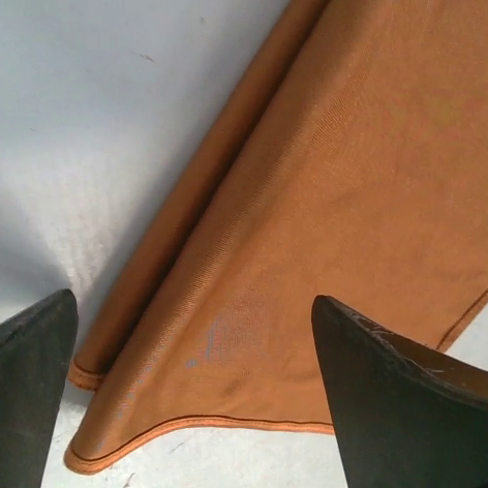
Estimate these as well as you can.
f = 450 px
distance gripper fingertips→the stitched hem at pixel [85, 465]? Reply in plain English. 0.094 m, roughly.
What left-right shift would put the TCP in line with the cloth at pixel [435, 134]? Reply in plain English. About 0.102 m right, I think.
Along the gripper's forward direction, how far do the fingertips have left to the cloth? Reply in plain English. Around 0.072 m forward.
